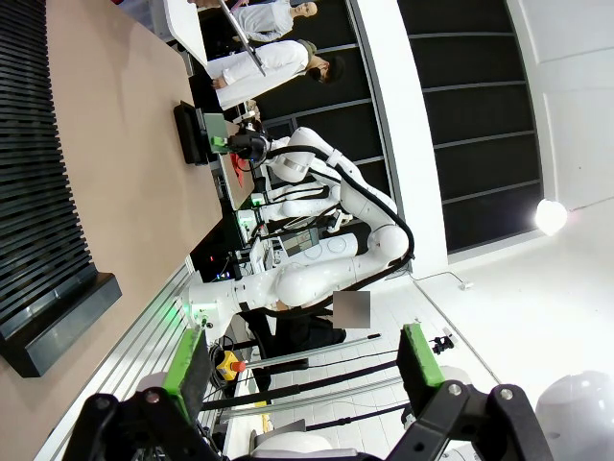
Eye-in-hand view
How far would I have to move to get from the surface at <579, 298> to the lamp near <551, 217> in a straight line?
170.4 centimeters
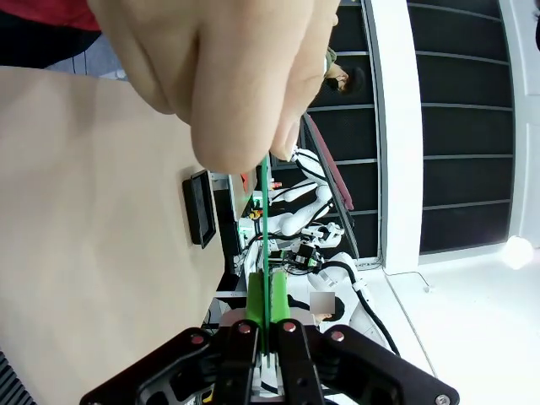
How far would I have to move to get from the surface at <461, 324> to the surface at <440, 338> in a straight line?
43.6 centimeters
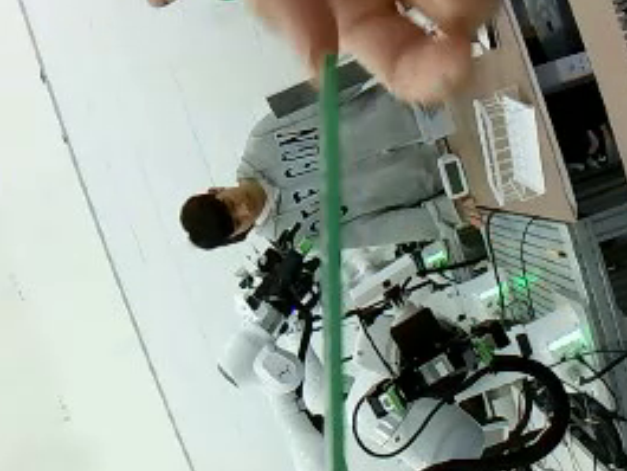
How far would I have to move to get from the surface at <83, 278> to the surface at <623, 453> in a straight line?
399.8 centimeters
